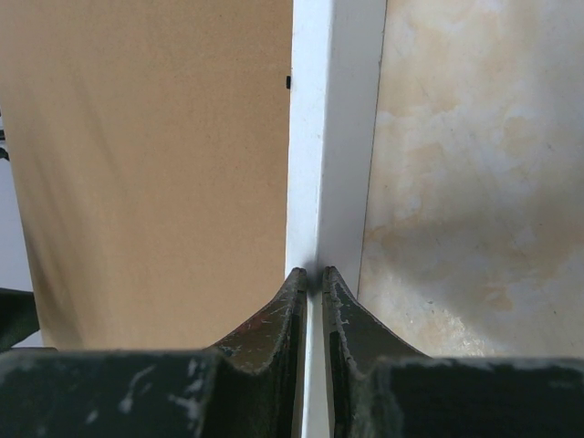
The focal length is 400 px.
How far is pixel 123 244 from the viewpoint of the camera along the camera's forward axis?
0.274 m

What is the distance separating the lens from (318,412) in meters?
0.160

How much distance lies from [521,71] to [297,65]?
0.228 ft

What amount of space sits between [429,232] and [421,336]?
0.040m

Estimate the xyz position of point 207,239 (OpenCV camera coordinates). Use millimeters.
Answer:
(-44, 11, 213)

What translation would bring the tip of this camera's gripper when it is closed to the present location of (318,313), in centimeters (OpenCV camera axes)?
(0.1, 1.4, 0.0)

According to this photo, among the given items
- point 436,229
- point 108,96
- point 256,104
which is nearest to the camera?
point 436,229

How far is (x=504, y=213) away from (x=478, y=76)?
4.1cm

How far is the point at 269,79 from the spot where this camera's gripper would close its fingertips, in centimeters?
8.5

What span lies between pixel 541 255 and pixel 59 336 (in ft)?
1.279

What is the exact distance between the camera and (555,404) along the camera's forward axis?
0.029 meters

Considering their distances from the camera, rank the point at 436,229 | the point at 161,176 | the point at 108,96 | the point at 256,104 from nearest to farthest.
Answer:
the point at 436,229, the point at 256,104, the point at 161,176, the point at 108,96

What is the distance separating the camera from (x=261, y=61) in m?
0.171

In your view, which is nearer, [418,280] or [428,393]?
[428,393]

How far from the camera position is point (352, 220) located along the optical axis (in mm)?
150

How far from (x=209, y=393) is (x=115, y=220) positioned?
264 millimetres

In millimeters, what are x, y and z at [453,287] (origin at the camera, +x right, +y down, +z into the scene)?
(54, 23, 128)

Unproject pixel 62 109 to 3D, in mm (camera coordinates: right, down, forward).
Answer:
(-164, -78, 297)

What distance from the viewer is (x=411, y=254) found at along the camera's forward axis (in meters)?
0.139

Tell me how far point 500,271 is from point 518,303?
0.011 m

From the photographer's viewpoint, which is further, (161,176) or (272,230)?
(161,176)

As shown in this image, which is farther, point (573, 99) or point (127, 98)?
point (127, 98)

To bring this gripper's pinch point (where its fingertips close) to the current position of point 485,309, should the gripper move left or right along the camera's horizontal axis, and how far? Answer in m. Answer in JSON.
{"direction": "right", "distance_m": 0.052}

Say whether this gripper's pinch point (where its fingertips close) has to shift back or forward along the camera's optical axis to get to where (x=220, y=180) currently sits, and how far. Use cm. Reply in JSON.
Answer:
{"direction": "forward", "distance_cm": 5.1}

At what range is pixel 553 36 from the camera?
9.3cm

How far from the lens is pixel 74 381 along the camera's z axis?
0.109 feet

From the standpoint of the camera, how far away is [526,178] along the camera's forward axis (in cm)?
10.3
